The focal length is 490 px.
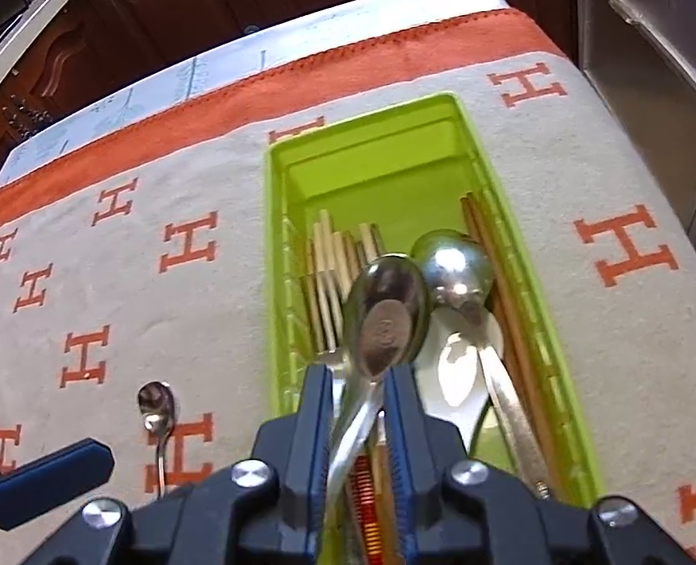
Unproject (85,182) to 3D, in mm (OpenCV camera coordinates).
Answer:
(-261, -96, 426)

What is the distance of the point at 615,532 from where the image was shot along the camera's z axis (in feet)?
0.203

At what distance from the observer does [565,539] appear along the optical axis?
67mm

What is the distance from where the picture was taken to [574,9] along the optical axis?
0.954 metres

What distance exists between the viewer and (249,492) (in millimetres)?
77

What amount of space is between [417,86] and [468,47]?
63 mm

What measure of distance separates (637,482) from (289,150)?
0.258 metres

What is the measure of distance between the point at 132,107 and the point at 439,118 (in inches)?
14.92

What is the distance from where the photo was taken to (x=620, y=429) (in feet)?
0.608

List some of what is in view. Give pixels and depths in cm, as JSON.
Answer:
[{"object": "large metal spoon", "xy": [385, 318], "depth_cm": 21.5}]

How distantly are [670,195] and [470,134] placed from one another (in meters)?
0.755

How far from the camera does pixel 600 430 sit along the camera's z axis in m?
0.189

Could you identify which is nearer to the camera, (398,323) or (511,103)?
(398,323)

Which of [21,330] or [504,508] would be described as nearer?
[504,508]

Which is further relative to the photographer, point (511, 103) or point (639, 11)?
point (639, 11)

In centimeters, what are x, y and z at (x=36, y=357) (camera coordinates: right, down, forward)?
(-24.3, 6.2, 32.2)

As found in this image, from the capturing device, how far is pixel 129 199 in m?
0.382

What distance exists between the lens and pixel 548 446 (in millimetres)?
187
